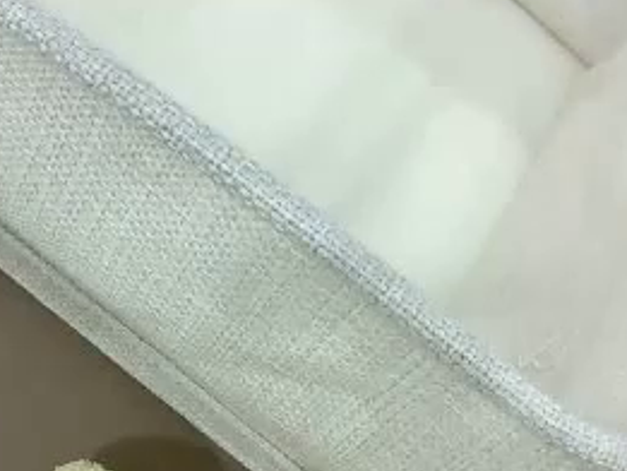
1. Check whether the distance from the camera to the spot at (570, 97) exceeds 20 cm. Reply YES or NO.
YES
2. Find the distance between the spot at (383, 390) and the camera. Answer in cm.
Approximately 16.3 cm
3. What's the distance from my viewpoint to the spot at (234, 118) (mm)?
Approximately 278 mm
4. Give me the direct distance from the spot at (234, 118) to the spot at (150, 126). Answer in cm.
Approximately 14.3 cm
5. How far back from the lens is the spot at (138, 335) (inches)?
Approximately 8.9 in
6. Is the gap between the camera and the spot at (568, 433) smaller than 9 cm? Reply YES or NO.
NO
